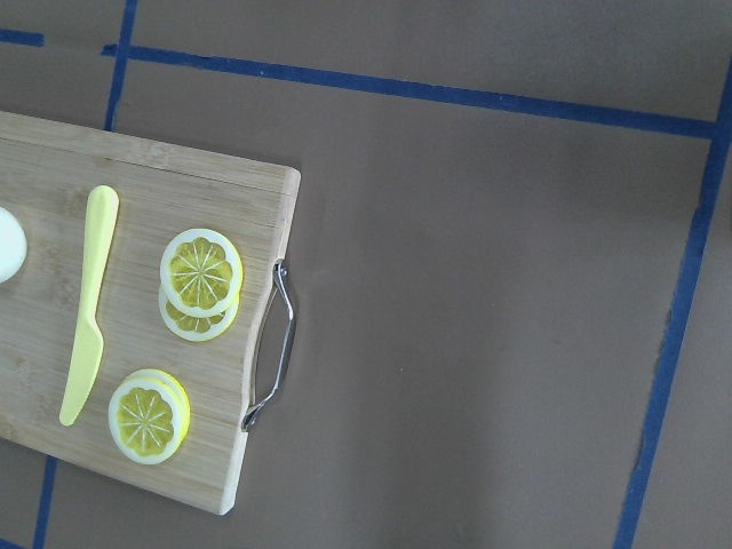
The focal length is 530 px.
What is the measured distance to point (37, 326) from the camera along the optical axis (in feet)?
1.28

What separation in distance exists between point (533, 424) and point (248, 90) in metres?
0.29

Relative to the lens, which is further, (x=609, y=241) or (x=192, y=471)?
(x=192, y=471)

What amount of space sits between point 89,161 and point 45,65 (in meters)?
0.10

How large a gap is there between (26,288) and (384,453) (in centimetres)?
28.9

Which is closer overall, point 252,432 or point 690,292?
point 690,292

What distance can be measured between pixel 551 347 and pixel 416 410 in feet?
0.31

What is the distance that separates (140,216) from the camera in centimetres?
36.9

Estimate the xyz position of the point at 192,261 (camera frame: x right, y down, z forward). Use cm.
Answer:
(-11.7, -0.8, 35.3)

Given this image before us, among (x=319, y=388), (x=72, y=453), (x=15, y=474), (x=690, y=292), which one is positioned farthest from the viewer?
(x=15, y=474)

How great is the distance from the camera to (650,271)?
1.031 feet

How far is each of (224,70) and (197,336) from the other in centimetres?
18.6

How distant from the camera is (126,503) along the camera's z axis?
1.286ft

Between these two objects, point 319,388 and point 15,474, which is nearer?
point 319,388

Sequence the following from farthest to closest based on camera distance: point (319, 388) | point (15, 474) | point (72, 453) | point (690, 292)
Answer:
point (15, 474)
point (72, 453)
point (319, 388)
point (690, 292)

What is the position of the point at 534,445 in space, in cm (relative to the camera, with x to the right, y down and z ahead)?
(10.4, 10.8, 33.0)

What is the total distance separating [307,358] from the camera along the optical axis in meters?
0.36

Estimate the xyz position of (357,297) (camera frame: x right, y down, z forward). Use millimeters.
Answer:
(-7, 17, 353)

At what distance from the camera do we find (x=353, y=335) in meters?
0.35

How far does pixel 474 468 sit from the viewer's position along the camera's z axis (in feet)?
1.11

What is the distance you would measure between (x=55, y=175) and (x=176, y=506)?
25.7 cm

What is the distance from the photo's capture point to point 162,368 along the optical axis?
14.45 inches

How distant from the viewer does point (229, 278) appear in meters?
0.35
